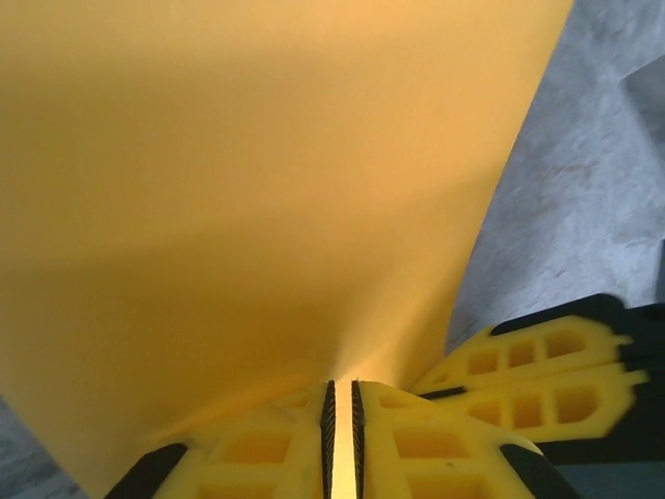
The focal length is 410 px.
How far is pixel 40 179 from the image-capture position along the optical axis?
0.052 meters

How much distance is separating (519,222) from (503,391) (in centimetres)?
7.3

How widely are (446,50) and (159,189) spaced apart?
2.96 inches

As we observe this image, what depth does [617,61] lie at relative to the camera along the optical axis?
7.38 inches

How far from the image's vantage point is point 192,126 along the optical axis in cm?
6.3

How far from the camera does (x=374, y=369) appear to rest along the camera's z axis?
11.2 cm

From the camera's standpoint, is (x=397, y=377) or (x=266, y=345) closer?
(x=266, y=345)

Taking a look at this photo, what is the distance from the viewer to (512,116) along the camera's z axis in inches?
5.29

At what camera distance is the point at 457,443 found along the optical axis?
6.6 centimetres

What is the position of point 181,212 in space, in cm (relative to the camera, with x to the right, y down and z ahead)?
(-2.5, -0.6, 6.5)

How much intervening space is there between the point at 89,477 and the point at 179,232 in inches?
1.78

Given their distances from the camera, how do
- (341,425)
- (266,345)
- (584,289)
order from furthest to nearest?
(584,289) > (341,425) > (266,345)

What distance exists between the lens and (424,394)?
0.409ft

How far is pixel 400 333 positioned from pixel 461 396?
2.5cm

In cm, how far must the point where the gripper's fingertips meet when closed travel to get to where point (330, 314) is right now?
2.0

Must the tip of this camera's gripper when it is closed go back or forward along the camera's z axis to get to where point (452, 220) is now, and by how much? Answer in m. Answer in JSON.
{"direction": "forward", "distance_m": 0.030}

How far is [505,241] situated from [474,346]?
0.045 meters

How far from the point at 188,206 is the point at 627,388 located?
10.1 cm

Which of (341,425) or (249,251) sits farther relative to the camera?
(341,425)

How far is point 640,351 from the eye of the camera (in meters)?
0.098

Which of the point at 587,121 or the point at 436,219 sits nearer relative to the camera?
the point at 436,219

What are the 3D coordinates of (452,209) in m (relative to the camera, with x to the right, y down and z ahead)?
(0.034, -0.012, 0.121)

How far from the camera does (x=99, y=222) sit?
0.058 meters

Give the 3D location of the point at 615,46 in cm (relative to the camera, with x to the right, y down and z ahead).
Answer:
(12.5, -9.2, 18.1)

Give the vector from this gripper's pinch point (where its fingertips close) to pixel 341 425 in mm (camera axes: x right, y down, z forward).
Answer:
(0, 12, 17)

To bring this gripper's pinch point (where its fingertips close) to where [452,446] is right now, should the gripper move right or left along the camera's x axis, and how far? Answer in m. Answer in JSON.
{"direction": "right", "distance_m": 0.018}

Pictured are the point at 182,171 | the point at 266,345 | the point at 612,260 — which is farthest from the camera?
the point at 612,260
